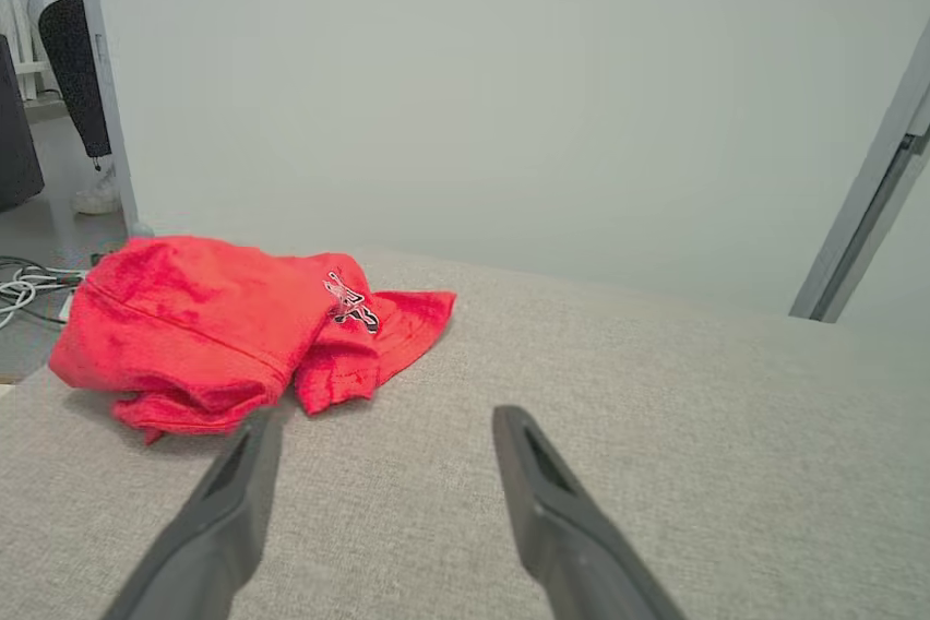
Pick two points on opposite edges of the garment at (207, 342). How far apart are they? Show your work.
Real size ≈ 17.6 cm
Edge pixels: (67, 326), (407, 366)
Size in the image = √((407 - 67)² + (366 - 326)²) = 342 px
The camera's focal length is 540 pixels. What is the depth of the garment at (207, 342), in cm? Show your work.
Depth = focal length · real size / size in the image = 540 · 17.6 / 342 = 27.8 cm
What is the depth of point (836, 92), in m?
0.559
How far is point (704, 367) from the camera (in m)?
0.330
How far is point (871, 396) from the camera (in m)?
0.314
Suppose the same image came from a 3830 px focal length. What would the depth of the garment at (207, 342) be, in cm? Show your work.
Depth = focal length · real size / size in the image = 3830 · 17.6 / 342 = 197.1 cm
